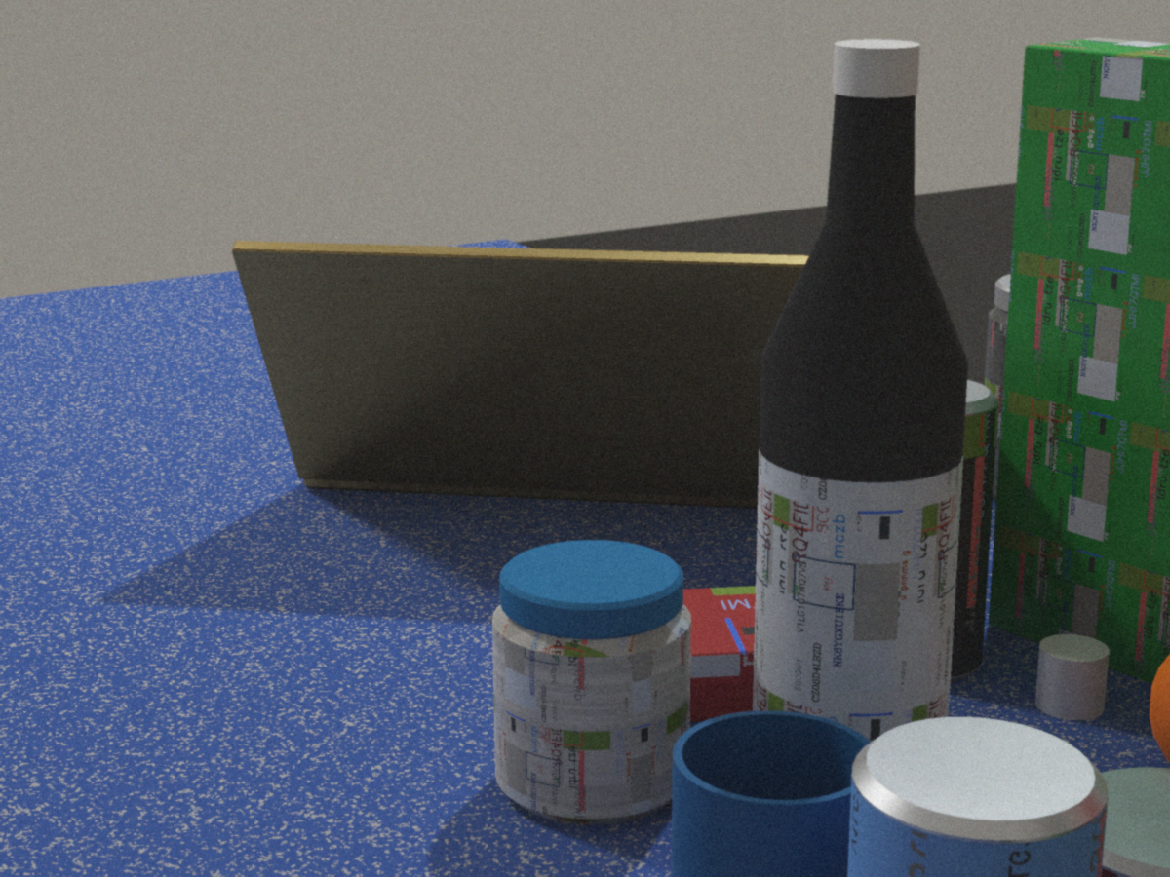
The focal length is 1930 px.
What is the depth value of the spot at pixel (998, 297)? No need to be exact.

109 centimeters

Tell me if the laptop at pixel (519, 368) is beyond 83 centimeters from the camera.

yes

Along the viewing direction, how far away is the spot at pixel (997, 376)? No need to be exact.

110 centimeters

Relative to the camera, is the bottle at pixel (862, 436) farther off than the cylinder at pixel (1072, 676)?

no

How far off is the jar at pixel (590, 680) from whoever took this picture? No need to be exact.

73 centimeters

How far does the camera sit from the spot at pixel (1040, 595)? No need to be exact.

92 centimeters

